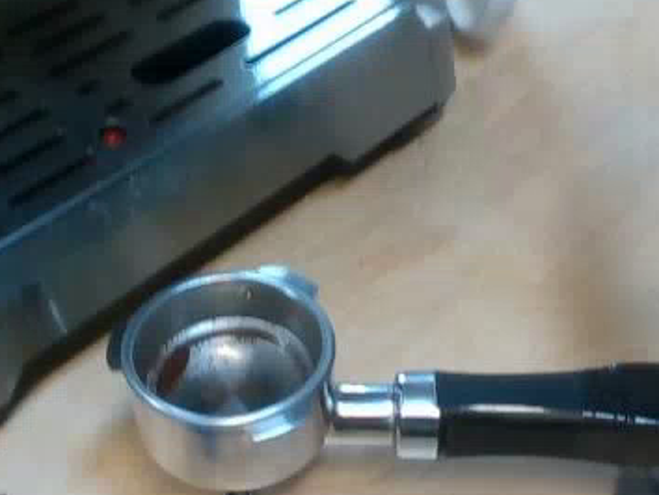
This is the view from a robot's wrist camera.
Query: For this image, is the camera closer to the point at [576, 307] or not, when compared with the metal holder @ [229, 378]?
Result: no
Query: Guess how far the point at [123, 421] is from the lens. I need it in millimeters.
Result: 370 mm
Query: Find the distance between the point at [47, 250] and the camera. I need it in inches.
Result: 13.9 in
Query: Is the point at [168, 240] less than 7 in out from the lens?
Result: no
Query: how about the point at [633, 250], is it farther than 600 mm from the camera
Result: no
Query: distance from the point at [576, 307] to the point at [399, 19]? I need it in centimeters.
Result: 13.5 cm
